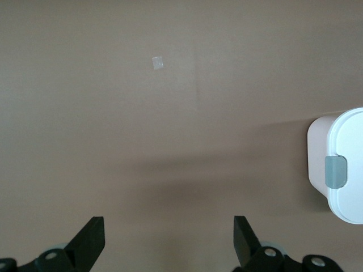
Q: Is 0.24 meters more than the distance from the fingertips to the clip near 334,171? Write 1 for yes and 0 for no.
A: 0
